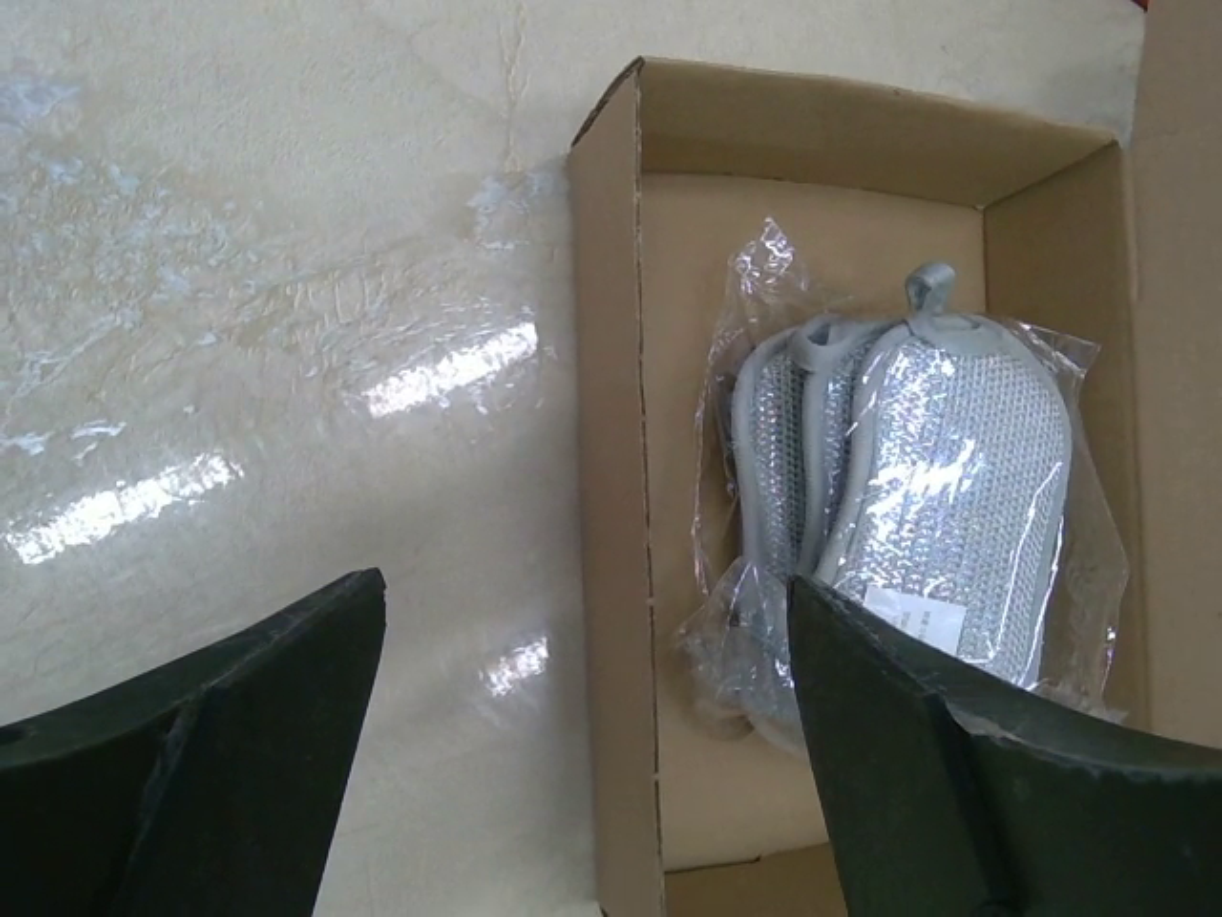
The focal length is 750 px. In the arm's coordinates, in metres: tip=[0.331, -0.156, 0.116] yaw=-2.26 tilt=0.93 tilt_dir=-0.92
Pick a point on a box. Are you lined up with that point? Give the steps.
Box: pixel (884, 180)
Where the gripper would land if lowered straight down: (503, 554)
Gap right in the picture ≈ 0.141 m
Gap up in the picture ≈ 0.141 m
Picture right, in the arm's axes = (cos(yaw), sin(yaw)) = (cos(-2.26), sin(-2.26)) = (-0.636, -0.772)
Picture up, in the arm's axes = (-sin(yaw), cos(yaw)) = (0.772, -0.636)
Move = gap right · picture right + gap up · picture up = 0.141 · (-0.636, -0.772) + 0.141 · (0.772, -0.636) = (0.019, -0.199) m
Target = tip + move = (0.331, -0.156) + (0.019, -0.199) = (0.350, -0.355) m
Distance to move = √(0.019² + (-0.199)²) = 0.200 m
Lined up (within 0.02 m)? 0.200 ≥ 0.02, so no
